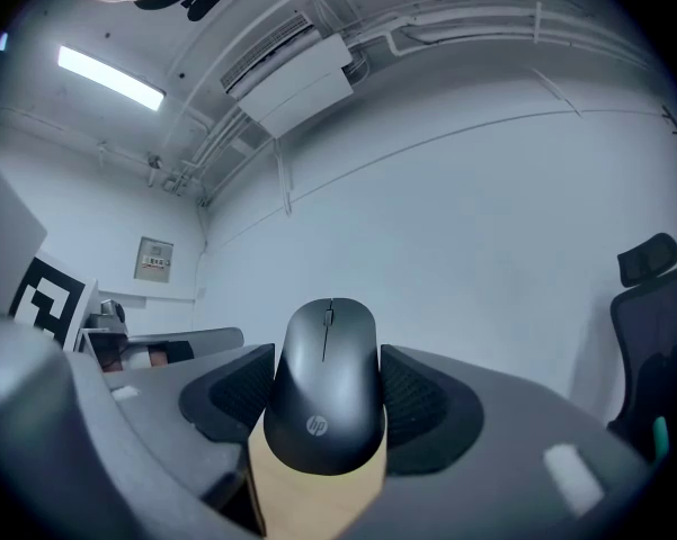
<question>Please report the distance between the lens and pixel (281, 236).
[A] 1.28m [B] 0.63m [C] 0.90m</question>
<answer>[A]</answer>
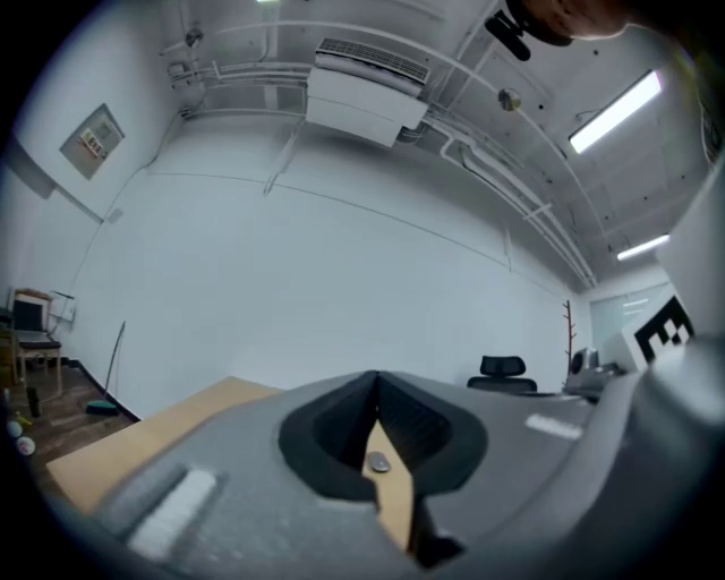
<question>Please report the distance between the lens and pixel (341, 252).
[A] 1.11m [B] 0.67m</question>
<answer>[A]</answer>
